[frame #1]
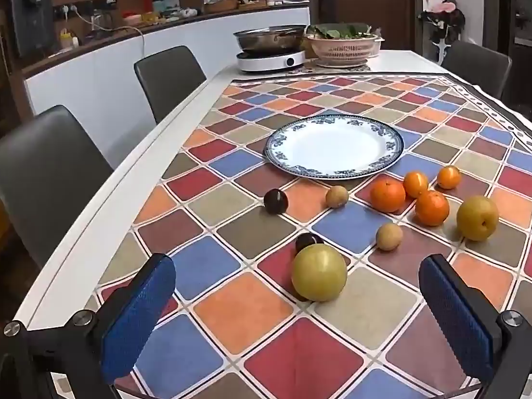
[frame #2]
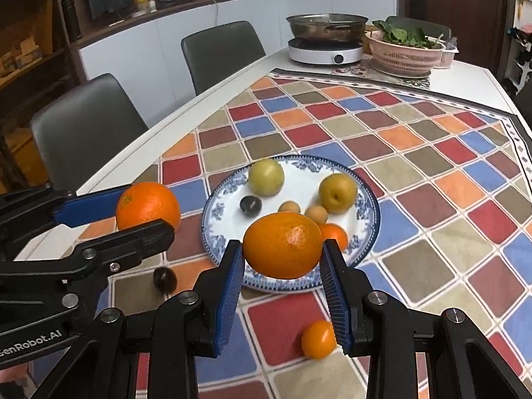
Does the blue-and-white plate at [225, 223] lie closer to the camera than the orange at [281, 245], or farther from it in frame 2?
farther

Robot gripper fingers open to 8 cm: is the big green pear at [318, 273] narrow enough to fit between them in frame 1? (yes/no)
yes

